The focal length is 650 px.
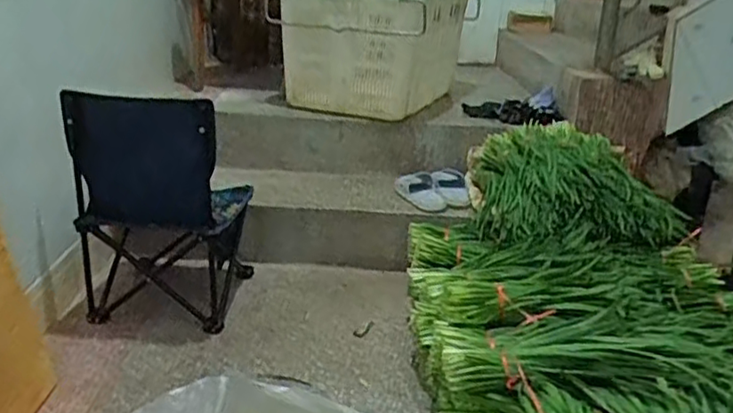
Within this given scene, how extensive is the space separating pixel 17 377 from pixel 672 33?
153.5 centimetres

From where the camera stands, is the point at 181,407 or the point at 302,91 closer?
the point at 181,407

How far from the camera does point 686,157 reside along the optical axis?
1.752m

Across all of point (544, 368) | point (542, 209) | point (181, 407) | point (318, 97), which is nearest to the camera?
point (181, 407)

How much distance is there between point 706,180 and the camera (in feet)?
5.839

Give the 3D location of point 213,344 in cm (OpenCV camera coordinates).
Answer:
(-34.7, 31.5, 148.7)

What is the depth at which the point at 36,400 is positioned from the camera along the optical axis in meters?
1.266

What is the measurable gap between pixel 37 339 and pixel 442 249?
3.027ft

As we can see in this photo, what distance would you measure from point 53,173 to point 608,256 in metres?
1.264

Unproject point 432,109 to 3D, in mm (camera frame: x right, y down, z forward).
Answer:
(213, -310, 2097)

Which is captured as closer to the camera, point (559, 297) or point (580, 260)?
point (559, 297)

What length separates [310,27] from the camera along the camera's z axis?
7.498 ft

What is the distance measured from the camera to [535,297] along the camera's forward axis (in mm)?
1264

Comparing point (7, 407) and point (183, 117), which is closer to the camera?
point (7, 407)

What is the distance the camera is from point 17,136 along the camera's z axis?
144.4cm

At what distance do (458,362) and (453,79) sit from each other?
1660 millimetres

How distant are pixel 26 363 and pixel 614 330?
108.2 cm

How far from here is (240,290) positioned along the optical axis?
171.6 centimetres

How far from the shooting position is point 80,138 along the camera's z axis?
146.5 centimetres

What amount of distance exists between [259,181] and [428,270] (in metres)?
0.685

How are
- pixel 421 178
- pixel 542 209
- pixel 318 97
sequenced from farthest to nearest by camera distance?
1. pixel 318 97
2. pixel 421 178
3. pixel 542 209

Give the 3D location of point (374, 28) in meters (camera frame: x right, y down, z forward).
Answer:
(0.024, -0.574, 2.105)

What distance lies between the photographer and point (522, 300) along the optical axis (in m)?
1.255
